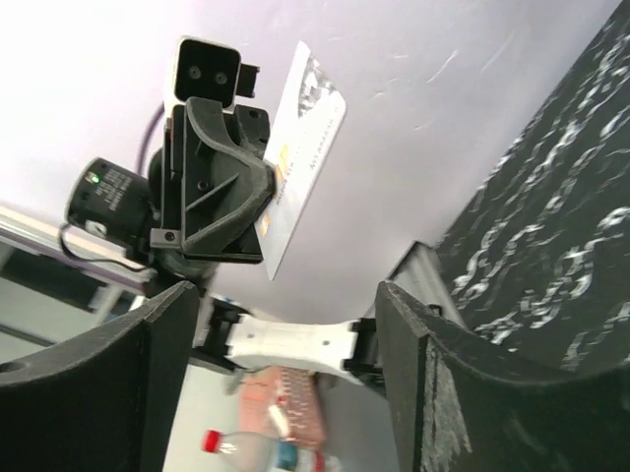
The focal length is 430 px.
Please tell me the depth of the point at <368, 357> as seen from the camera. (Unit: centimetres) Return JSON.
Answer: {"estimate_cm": 47.1}
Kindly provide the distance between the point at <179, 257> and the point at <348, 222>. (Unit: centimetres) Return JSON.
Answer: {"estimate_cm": 46.8}
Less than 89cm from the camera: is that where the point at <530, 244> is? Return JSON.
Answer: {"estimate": true}
